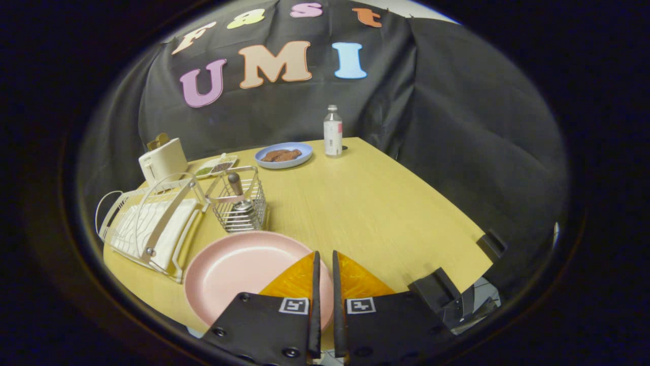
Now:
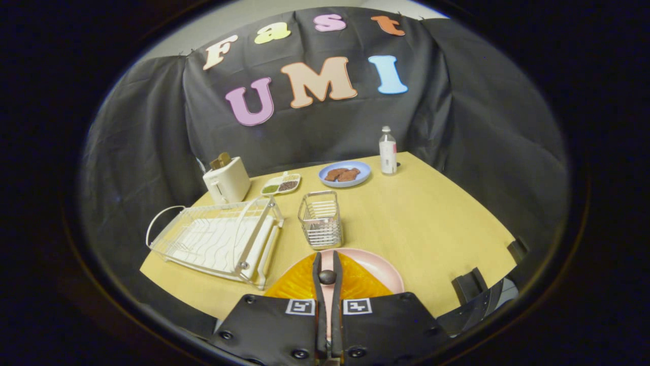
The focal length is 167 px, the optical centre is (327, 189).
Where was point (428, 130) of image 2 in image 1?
[383, 117]
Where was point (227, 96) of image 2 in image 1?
[182, 78]
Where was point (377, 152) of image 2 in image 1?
[321, 134]
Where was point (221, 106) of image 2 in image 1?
[174, 88]
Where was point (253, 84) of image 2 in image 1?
[208, 66]
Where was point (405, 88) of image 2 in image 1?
[364, 74]
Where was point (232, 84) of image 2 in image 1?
[190, 66]
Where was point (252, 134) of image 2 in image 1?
[198, 116]
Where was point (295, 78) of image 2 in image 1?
[250, 59]
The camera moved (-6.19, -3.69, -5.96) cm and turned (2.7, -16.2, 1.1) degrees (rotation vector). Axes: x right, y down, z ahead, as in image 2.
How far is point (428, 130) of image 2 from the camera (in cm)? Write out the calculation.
Same point in image 1: (383, 117)
Lens distortion: too large to triangulate
Estimated depth ~ 76.5 cm
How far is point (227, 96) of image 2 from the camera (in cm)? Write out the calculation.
Same point in image 1: (182, 78)
Lens distortion: too large to triangulate
Estimated depth ~ 68.9 cm
